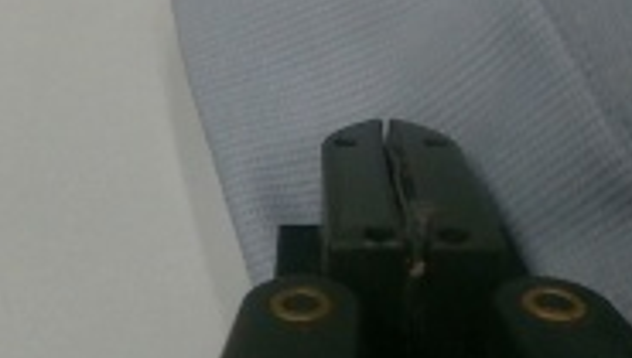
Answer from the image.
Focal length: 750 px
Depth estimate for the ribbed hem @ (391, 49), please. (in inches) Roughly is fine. 5 inches.
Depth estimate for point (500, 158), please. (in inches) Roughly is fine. 4 inches.
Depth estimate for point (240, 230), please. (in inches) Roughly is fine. 5 inches.
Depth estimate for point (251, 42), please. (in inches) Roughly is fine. 5 inches.
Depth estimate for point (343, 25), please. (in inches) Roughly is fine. 5 inches.
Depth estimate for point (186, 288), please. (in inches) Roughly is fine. 5 inches.
